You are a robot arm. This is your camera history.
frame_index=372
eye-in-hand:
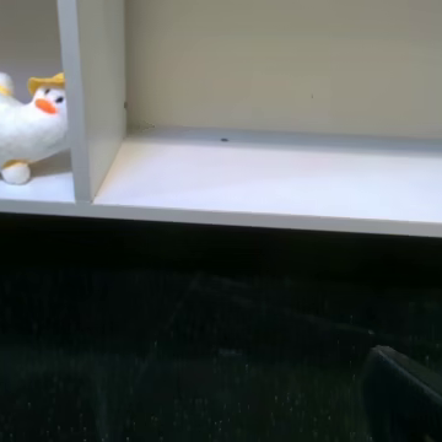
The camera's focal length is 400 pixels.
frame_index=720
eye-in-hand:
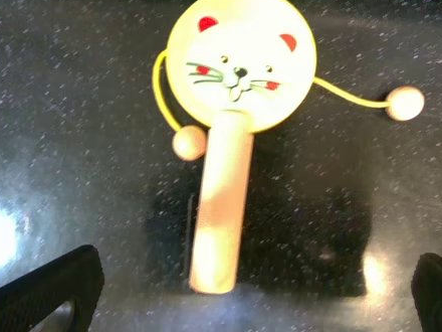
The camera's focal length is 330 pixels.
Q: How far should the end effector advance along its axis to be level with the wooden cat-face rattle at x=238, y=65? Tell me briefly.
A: 3.0 cm in the pointing direction.
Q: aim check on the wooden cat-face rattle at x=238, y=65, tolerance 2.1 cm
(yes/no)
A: no
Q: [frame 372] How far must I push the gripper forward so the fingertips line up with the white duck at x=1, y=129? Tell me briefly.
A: 23.5 cm ahead.
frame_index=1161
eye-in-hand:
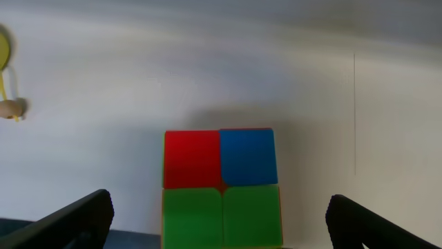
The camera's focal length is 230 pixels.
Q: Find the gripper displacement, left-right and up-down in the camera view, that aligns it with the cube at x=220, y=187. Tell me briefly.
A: Approximately 0.0 cm right and 0.3 cm up.
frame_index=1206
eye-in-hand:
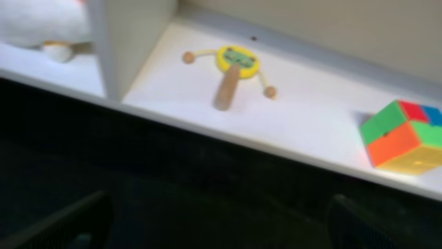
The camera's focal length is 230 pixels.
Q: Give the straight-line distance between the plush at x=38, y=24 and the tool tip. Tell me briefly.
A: Roughly 19.7 cm.
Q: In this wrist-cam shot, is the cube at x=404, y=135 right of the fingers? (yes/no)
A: yes
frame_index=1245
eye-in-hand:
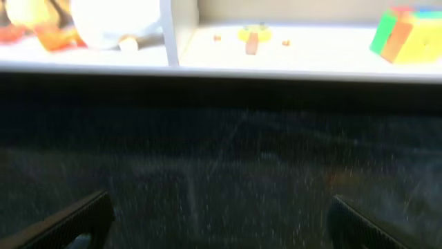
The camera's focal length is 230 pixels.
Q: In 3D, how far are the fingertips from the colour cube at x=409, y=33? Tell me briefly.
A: About 27.3 cm from the colour cube at x=409, y=33.
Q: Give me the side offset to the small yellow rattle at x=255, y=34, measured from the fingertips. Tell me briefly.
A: 4.5 cm right, approximately.
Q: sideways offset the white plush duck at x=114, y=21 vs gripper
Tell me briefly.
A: 13.0 cm left, roughly.
